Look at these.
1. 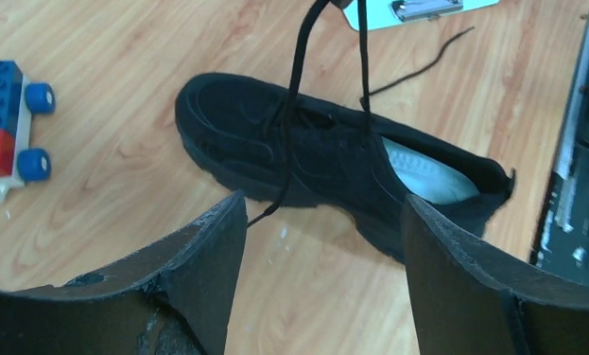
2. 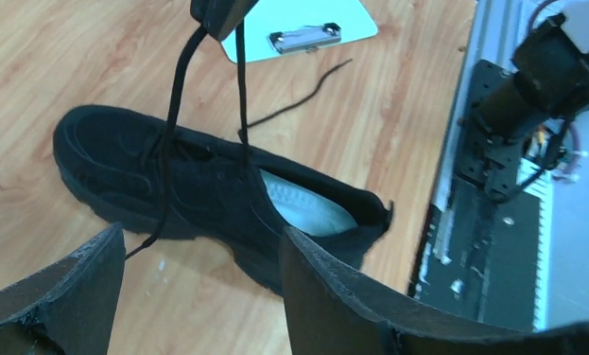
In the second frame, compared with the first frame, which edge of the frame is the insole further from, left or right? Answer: right
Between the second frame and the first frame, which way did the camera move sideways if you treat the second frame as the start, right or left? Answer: left
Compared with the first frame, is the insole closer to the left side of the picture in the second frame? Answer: yes
